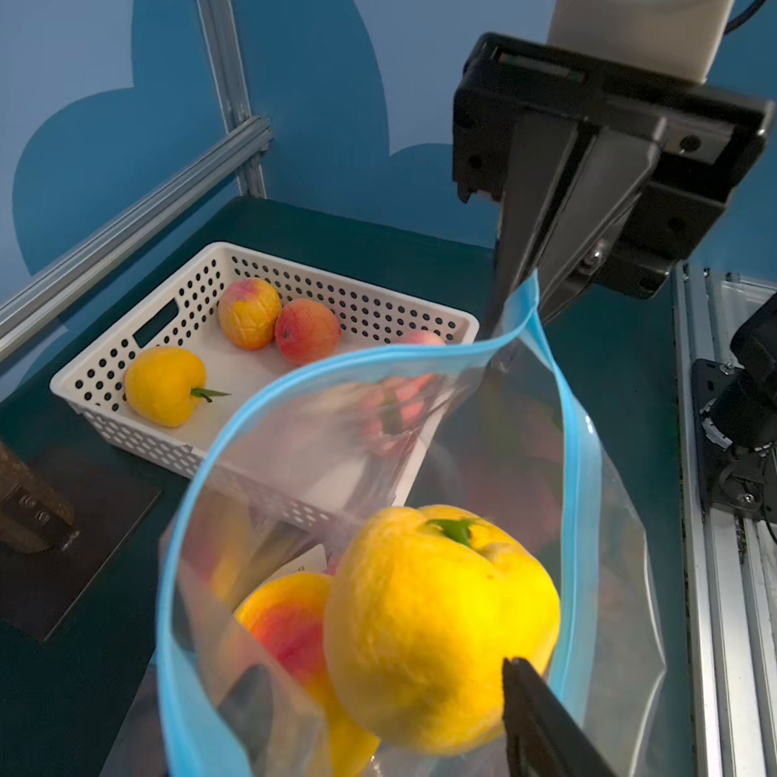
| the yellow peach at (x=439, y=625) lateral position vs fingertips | 1.2 cm to the right |
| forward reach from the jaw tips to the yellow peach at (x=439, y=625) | 1.0 cm |
